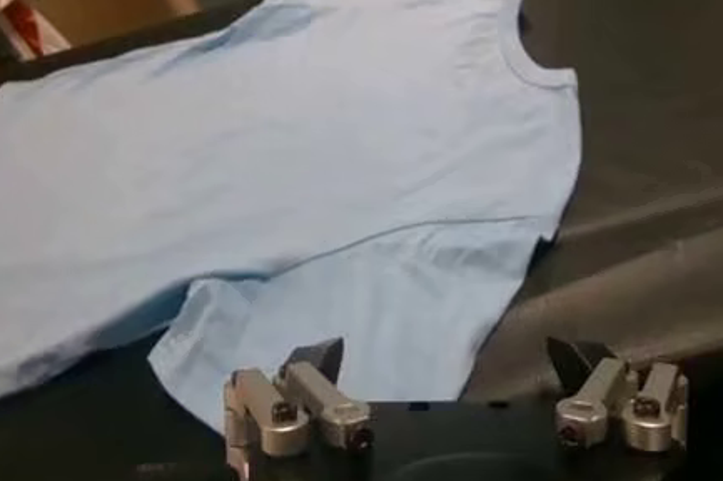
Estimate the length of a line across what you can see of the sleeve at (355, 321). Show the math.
Physical span: about 18.6 cm
Opposite edges: (156, 346), (509, 303)
Apparent span = sqrt((509 - 156)^2 + (346 - 303)^2) = 356 px
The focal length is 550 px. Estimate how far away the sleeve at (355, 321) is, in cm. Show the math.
Distance = focal length * physical span / apparent span = 550 * 18.6 / 356 = 28.7 cm
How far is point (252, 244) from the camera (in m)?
0.342
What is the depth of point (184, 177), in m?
0.413
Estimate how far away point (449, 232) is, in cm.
31.4
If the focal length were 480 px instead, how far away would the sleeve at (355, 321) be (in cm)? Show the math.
Distance = focal length * physical span / apparent span = 480 * 18.6 / 356 = 25.1 cm
